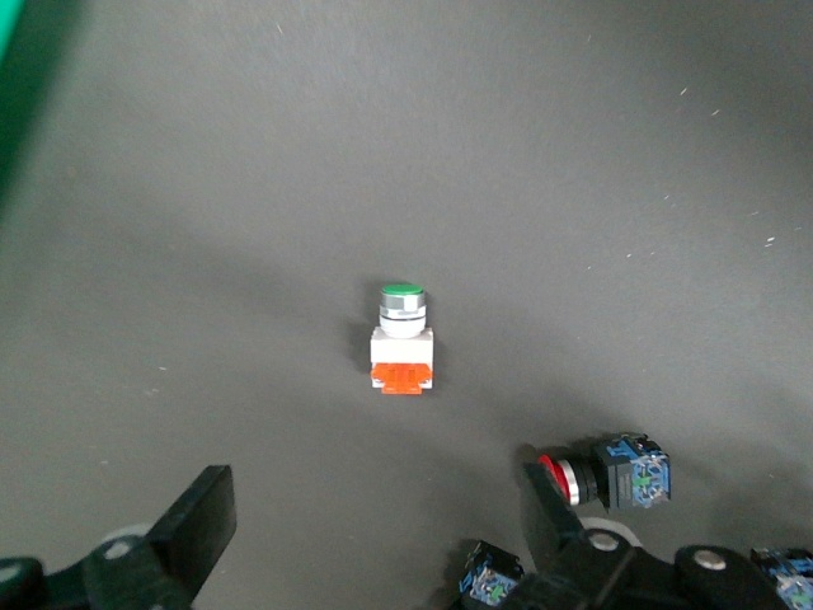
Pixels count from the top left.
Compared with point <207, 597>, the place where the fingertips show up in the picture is higher.
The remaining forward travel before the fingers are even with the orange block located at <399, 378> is 5.2in.
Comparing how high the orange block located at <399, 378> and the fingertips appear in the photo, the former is higher.
